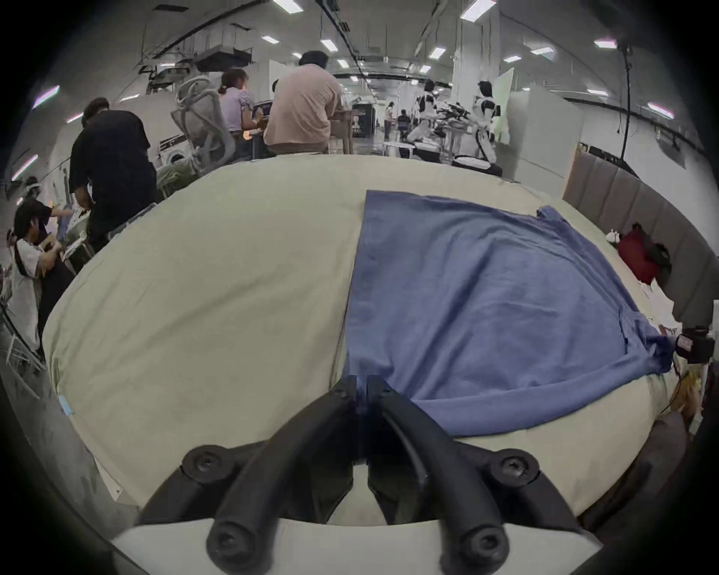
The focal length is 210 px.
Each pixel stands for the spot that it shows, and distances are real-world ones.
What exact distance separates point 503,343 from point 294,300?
214 mm

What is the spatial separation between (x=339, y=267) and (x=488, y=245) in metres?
0.230

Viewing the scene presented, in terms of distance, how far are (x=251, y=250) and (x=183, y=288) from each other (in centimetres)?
10.9

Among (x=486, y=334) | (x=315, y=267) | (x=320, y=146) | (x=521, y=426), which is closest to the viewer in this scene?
(x=521, y=426)

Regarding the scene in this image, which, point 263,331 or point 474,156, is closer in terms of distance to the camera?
point 263,331

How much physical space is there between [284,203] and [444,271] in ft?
1.120

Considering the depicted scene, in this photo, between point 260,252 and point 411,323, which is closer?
point 411,323

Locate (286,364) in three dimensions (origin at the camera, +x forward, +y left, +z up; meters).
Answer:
(0.161, 0.060, -0.062)

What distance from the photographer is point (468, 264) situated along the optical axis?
0.253 m

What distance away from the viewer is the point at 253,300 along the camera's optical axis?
0.206 metres

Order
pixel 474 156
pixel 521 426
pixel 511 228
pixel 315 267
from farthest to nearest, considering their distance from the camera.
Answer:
pixel 474 156
pixel 511 228
pixel 315 267
pixel 521 426

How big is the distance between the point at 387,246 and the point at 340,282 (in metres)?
0.088

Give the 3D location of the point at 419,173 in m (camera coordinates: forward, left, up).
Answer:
(0.642, -0.204, 0.391)

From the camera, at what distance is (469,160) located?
90.47 inches

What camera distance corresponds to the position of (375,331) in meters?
0.188

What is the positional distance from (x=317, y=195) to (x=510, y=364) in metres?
0.452

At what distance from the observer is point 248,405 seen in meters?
0.133

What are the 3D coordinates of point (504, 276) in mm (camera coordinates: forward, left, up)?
(246, -194, 16)

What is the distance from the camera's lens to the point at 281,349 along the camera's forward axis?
170 millimetres

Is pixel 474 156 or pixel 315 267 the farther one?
pixel 474 156

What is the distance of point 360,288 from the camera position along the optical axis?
0.223m

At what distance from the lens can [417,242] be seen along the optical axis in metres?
0.287

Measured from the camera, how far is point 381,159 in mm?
797
